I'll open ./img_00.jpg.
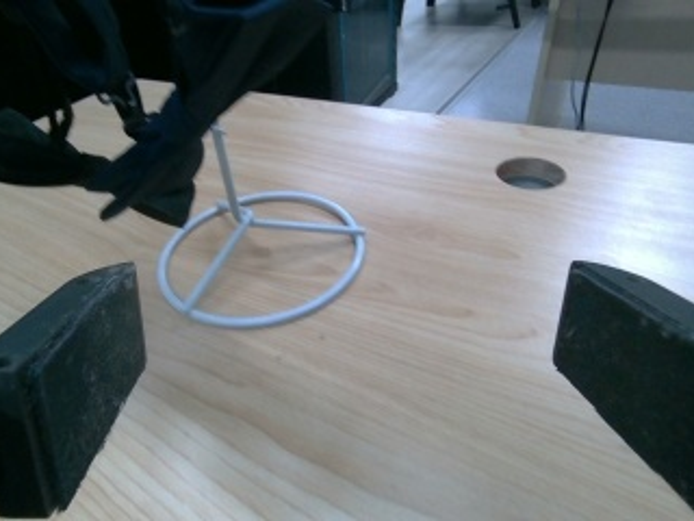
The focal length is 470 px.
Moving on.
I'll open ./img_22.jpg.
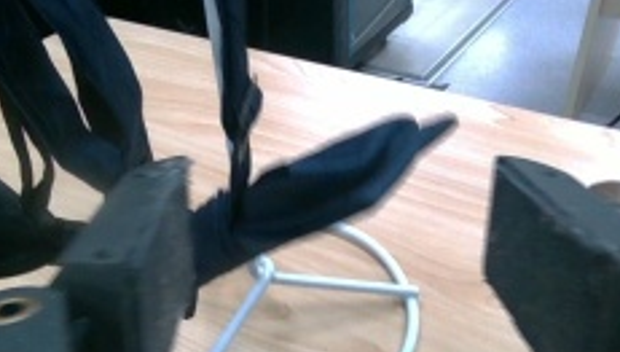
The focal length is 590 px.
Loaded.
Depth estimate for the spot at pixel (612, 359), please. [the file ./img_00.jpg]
Approx. 8.4 cm
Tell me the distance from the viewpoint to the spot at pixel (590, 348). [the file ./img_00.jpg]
Approx. 8.9 cm
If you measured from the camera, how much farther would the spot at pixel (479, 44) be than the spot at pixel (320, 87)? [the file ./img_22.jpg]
Approx. 154.6 cm
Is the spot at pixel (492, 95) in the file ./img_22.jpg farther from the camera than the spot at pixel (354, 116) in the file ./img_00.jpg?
Yes
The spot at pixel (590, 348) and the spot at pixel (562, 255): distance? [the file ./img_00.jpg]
Approx. 22.3 cm
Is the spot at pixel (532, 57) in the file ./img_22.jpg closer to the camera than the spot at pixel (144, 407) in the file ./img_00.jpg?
No
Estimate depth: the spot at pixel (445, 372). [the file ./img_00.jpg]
Approx. 23.3 cm
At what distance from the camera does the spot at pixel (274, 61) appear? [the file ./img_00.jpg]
Approx. 18.2 cm
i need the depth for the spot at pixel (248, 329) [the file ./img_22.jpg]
Approx. 28.7 cm
